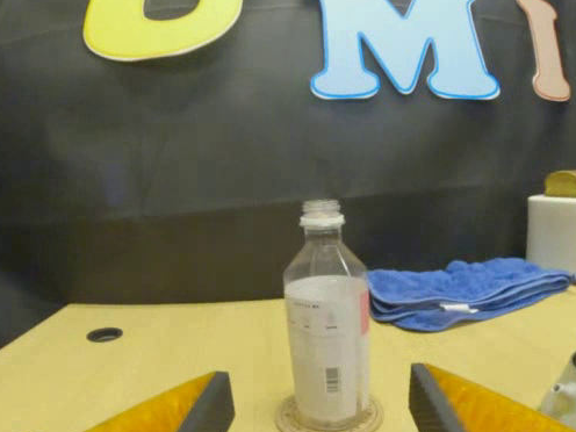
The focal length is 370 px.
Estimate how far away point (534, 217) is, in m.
0.643
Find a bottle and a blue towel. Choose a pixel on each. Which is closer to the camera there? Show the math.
Bottle: pixel (326, 292), depth ≈ 25.0 cm
Blue towel: pixel (425, 301), depth ≈ 50.1 cm
Compare the depths: 25.0 < 50.1
Closer: bottle
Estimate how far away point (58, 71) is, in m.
0.514
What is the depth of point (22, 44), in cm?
48.9
